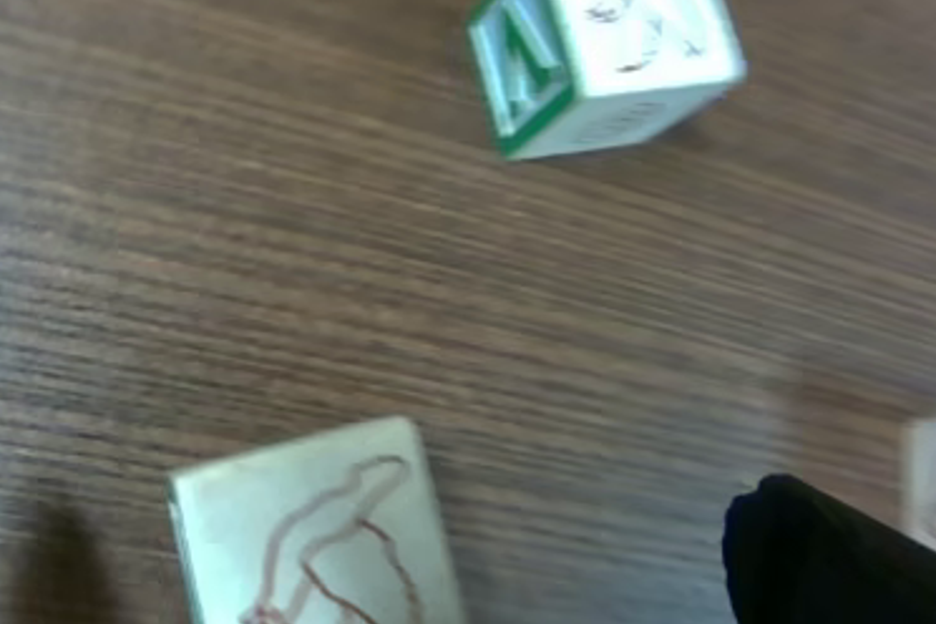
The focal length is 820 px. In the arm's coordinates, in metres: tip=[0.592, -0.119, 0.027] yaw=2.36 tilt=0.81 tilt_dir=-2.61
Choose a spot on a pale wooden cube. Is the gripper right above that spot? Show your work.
Pale wooden cube: at (305, 517)
Going straight down, the gripper lands at: (353, 523)
Error right in the picture ≈ -0.005 m
Error up in the picture ≈ 0.001 m
Picture right, in the arm's axes = (cos(yaw), sin(yaw)) = (cos(2.36), sin(2.36)) = (-0.710, 0.704)
Picture up, in the arm's axes = (-sin(yaw), cos(yaw)) = (-0.704, -0.710)
Move = error right * picture right + error up * picture up = -0.005 * (-0.710, 0.704) + 0.001 * (-0.704, -0.710) = (0.003, -0.004) m
Goal = tip + move = (0.592, -0.119) + (0.003, -0.004) = (0.595, -0.123) m
Length of the move = sqrt(0.003^2 + (-0.004)^2) = 0.005 m
Lined up (within 0.02 m)? 0.005 < 0.02, so yes
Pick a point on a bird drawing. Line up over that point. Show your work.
Bird drawing: at (335, 607)
Going straight down, the gripper lands at: (353, 523)
Error right in the picture ≈ -0.001 m
Error up in the picture ≈ -0.009 m
Picture right, in the arm's axes = (cos(yaw), sin(yaw)) = (cos(2.36), sin(2.36)) = (-0.710, 0.704)
Picture up, in the arm's axes = (-sin(yaw), cos(yaw)) = (-0.704, -0.710)
Move = error right * picture right + error up * picture up = -0.001 * (-0.710, 0.704) + (-0.009) * (-0.704, -0.710) = (0.007, 0.006) m
Goal = tip + move = (0.592, -0.119) + (0.007, 0.006) = (0.599, -0.113) m
Length of the move = sqrt(0.007^2 + 0.006^2) = 0.009 m
Already lined up (within 0.02 m)? 0.009 < 0.02, so yes
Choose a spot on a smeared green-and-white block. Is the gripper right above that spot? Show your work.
Smeared green-and-white block: at (602, 31)
Going straight down, the gripper lands at: (353, 523)
Error right in the picture ≈ 0.040 m
Error up in the picture ≈ 0.073 m
Picture right, in the arm's axes = (cos(yaw), sin(yaw)) = (cos(2.36), sin(2.36)) = (-0.710, 0.704)
Picture up, in the arm's axes = (-sin(yaw), cos(yaw)) = (-0.704, -0.710)
Move = error right * picture right + error up * picture up = 0.040 * (-0.710, 0.704) + 0.073 * (-0.704, -0.710) = (-0.080, -0.024) m
Goal = tip + move = (0.592, -0.119) + (-0.080, -0.024) = (0.512, -0.143) m
Length of the move = sqrt((-0.080)^2 + (-0.024)^2) = 0.084 m
Lined up (within 0.02 m)? 0.084 >= 0.02, so no
